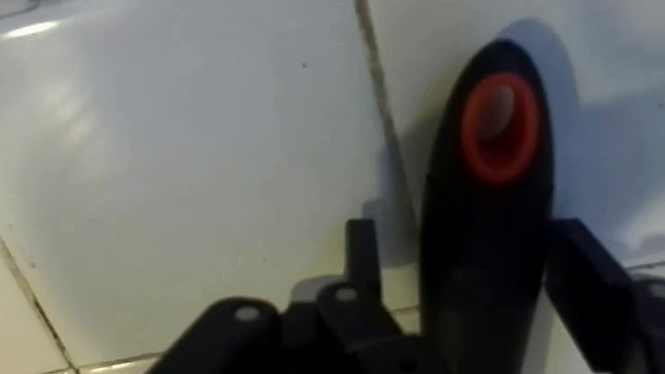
[INFO] nearer item, the spot at pixel x=349, y=195 vs the spot at pixel x=116, y=349: The spot at pixel x=349, y=195.
[INFO] distance the spot at pixel x=349, y=195 to the spot at pixel x=20, y=313: 10.6 cm.
[INFO] the spot at pixel x=20, y=313-the spot at pixel x=278, y=145 closer to camera: The spot at pixel x=278, y=145.
[INFO] viewer distance to the spot at pixel x=133, y=142: 16.3 cm.
